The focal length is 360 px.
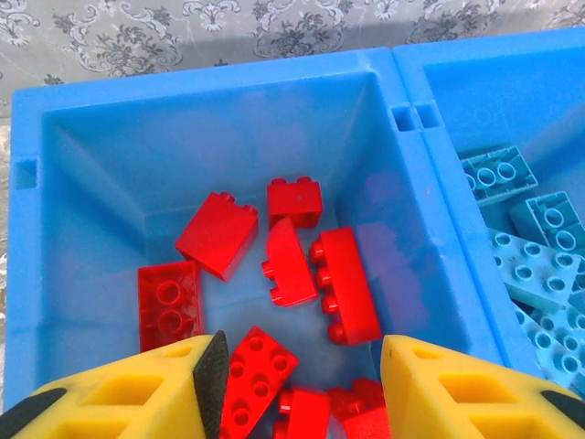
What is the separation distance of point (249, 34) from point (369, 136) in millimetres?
131

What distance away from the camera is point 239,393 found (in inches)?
7.32

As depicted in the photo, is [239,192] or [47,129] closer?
[47,129]

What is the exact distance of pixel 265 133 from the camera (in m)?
0.173

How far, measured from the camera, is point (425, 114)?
0.146m

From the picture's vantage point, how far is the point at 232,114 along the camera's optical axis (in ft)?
0.512

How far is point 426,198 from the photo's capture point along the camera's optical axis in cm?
13.3

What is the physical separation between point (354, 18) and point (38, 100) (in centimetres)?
19.8

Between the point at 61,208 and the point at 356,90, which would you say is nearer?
the point at 61,208

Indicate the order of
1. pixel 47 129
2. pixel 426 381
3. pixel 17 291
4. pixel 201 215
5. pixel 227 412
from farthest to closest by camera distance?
pixel 201 215 > pixel 227 412 > pixel 47 129 > pixel 17 291 > pixel 426 381

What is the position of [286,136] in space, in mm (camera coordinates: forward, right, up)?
(180, -5, 42)

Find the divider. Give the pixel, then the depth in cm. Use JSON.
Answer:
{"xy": [411, 119], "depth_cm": 14.4}

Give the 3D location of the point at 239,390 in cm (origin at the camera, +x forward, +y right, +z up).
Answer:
(18.6, -3.0, -8.9)

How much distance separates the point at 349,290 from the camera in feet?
0.659

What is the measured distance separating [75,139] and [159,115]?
3.7cm

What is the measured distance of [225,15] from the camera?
0.223 meters

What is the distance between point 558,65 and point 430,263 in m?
0.129

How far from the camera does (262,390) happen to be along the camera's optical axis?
0.188 metres
